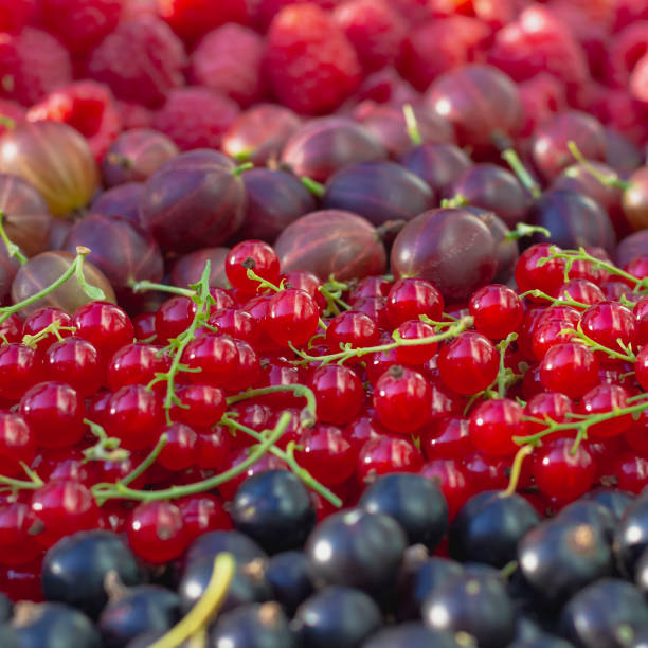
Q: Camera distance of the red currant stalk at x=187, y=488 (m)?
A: Estimated at 0.149 metres.
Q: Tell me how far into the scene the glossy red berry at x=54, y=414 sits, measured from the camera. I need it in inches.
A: Close to 6.3 inches.
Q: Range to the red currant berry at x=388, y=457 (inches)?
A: Depth: 6.3 inches.
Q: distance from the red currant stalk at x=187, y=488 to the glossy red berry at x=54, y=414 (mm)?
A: They're about 22 millimetres apart.
